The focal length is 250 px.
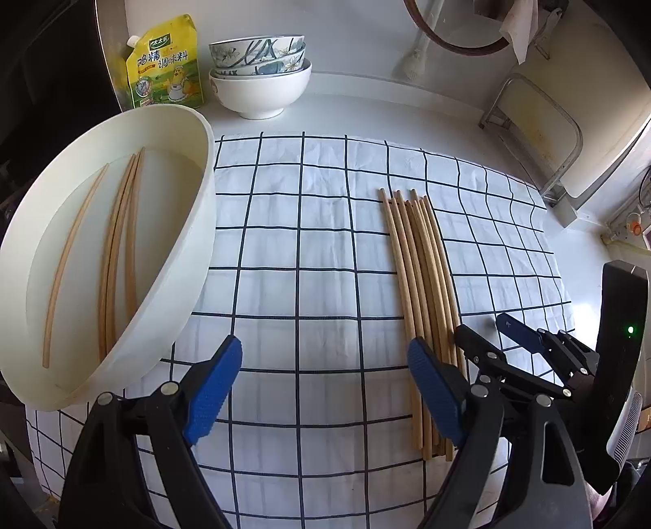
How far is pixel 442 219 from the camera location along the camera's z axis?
24.0cm

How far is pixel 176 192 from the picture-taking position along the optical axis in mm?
186

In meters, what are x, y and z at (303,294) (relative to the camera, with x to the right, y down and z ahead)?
(-0.017, 0.016, 0.186)

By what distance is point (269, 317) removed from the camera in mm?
175

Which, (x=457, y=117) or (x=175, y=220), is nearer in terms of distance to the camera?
(x=175, y=220)

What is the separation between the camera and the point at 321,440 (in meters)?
0.141

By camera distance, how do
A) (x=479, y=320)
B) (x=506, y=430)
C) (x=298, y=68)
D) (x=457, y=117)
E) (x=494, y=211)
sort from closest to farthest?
(x=506, y=430) < (x=479, y=320) < (x=298, y=68) < (x=494, y=211) < (x=457, y=117)

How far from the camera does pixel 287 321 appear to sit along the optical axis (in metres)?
0.176

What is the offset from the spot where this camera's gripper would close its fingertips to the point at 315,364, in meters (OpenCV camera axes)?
(-0.007, 0.028, 0.035)

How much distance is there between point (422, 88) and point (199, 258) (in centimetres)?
45.6

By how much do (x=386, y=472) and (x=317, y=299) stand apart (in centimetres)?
14.3

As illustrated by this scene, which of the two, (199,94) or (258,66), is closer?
(258,66)

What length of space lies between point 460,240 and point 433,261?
0.058 m

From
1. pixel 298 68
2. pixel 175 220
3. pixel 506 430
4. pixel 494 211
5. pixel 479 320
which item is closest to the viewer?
pixel 506 430

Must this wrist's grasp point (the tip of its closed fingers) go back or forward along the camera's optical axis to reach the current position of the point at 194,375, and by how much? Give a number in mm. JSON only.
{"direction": "back", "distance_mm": 52}

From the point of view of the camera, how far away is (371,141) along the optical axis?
0.815 feet

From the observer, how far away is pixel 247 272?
189 mm

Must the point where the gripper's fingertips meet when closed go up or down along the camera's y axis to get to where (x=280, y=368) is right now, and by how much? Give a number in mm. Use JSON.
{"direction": "down", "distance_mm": 30}

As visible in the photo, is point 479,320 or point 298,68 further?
point 298,68

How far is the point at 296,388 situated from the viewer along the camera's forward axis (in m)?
0.156

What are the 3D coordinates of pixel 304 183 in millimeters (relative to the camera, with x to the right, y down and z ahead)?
(-20, -87, 232)

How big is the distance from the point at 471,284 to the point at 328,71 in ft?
1.247

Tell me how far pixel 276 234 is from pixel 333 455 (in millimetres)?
177

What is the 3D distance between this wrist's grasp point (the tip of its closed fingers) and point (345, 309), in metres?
0.057

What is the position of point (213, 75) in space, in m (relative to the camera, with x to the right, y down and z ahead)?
(-0.136, -0.239, 0.208)

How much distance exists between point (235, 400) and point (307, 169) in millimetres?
216

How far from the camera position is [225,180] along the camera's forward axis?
22.5 centimetres
